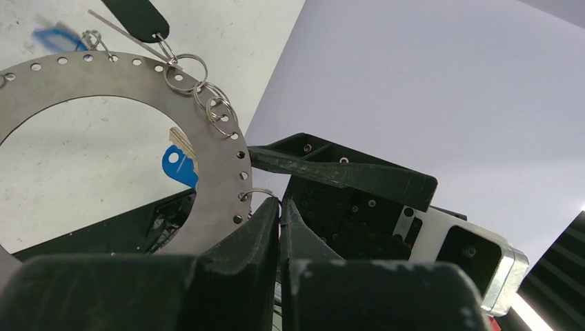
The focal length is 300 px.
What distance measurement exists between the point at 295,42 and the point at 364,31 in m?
0.192

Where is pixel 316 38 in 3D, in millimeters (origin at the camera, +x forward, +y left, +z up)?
(836, -71, 368)

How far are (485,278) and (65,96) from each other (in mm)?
244

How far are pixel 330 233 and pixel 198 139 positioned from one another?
0.379 ft

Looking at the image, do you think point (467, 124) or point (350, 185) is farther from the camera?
point (467, 124)

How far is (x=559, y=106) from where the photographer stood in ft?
2.398

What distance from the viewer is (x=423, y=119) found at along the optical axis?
80.2 centimetres

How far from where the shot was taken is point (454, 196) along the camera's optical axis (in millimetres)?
807

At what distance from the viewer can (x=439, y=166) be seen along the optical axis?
80.7 centimetres

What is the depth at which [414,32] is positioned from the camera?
0.783 metres

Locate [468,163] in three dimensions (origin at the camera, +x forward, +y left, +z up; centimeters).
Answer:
(79.1, -47.4, 1.4)

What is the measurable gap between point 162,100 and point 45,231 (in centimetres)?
29.5

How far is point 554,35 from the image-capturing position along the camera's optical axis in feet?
2.351

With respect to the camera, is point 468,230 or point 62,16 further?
point 62,16

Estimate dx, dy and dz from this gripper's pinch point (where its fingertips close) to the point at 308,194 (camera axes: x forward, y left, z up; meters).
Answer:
(0.077, -0.018, -0.002)

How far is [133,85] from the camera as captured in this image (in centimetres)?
15.5

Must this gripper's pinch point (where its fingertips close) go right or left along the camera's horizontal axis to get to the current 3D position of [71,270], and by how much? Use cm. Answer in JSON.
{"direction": "left", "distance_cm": 1.9}

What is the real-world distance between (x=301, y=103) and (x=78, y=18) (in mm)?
650

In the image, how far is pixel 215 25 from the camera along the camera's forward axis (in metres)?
0.449

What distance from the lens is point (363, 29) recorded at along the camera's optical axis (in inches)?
31.80

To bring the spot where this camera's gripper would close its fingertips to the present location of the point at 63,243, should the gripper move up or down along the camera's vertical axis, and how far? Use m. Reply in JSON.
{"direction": "down", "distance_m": 0.076}

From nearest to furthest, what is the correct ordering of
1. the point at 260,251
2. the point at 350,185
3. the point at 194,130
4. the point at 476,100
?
the point at 260,251
the point at 194,130
the point at 350,185
the point at 476,100

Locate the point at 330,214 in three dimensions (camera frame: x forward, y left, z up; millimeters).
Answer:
(219, -29, -33)

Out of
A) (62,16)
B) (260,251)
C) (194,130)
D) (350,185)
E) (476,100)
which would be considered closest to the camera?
(260,251)

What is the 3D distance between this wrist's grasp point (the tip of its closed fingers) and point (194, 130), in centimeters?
6.1

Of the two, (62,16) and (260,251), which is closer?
(260,251)
